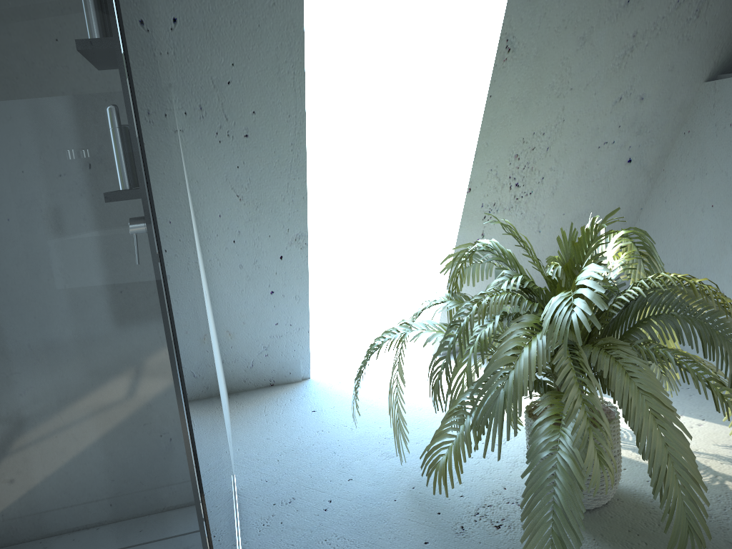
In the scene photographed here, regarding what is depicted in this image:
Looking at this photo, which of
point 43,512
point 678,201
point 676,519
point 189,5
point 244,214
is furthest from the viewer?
point 678,201

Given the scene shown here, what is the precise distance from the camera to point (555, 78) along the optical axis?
7.58 ft

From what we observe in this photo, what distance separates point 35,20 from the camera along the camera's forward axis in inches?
28.1

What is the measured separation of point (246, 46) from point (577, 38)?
3.76 feet

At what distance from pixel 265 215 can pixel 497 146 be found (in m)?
0.94

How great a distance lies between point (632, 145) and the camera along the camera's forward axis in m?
2.66

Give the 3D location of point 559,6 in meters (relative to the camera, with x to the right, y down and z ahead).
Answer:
(0.64, -0.89, 2.10)

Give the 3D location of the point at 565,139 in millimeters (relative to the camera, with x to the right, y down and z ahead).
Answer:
(796, -542, 2534)

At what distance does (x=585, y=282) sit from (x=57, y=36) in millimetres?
1172

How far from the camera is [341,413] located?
2.78m

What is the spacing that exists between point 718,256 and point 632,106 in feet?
2.32

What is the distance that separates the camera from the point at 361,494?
82.4 inches

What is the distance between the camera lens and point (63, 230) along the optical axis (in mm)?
748

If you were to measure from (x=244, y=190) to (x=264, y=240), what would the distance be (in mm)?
267

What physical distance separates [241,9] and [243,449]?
1.63m

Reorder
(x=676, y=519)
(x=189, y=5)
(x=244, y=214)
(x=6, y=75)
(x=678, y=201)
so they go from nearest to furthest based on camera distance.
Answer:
(x=6, y=75)
(x=676, y=519)
(x=189, y=5)
(x=244, y=214)
(x=678, y=201)

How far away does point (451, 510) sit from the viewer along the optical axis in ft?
6.36

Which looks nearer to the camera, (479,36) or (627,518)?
(627,518)

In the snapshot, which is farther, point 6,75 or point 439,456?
point 439,456

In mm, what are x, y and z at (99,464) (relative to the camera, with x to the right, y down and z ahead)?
(-332, 237, 791)

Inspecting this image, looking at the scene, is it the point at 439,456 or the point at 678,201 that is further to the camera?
the point at 678,201

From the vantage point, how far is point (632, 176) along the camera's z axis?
2796 mm

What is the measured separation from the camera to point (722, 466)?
2.02 m
